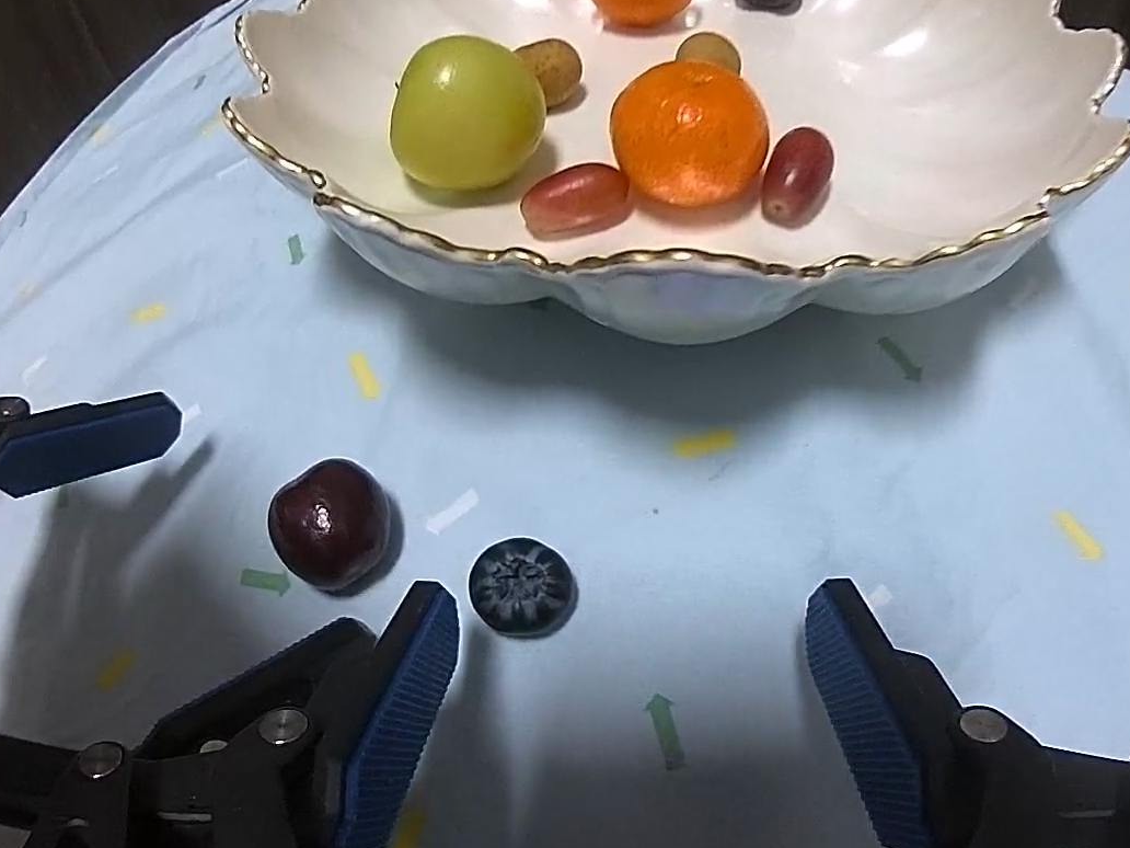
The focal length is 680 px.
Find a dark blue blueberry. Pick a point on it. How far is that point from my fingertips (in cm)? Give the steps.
Where the fingertips would meet: at (635, 600), depth ~ 12.9 cm
Dark blue blueberry: at (520, 581), depth ~ 13.5 cm
Forward = object depth - fingertip depth = 13.5 - 12.9 = 0.6 cm
Right of the fingertips ~ -2.4 cm
Down from the fingertips ~ -0.2 cm
Distance = sqrt(forward**2 + right**2 + down**2) = sqrt(0.6**2 + (-2.4)**2 + (-0.2)**2) = 2.5 cm
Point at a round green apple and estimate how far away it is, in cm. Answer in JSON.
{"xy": [465, 116], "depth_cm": 16.6}
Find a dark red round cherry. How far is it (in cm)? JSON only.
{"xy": [325, 517], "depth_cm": 13.4}
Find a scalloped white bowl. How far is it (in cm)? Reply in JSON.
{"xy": [946, 81], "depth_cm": 21.2}
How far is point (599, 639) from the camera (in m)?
0.14
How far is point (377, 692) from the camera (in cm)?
8.4
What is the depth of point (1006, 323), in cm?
17.3
